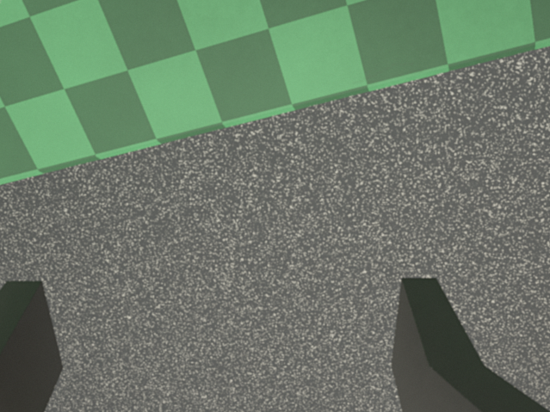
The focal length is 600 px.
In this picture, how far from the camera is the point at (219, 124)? 20.7 centimetres
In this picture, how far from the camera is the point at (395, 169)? 109.3 centimetres
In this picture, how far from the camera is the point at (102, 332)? 140.5 centimetres
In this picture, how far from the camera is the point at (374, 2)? 18.0 centimetres
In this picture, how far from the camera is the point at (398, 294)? 121.9 centimetres
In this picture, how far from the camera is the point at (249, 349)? 135.5 centimetres
